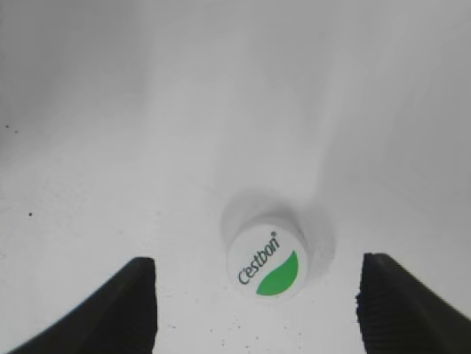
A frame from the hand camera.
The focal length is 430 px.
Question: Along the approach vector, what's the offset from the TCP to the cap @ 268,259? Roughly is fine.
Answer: About 3 cm

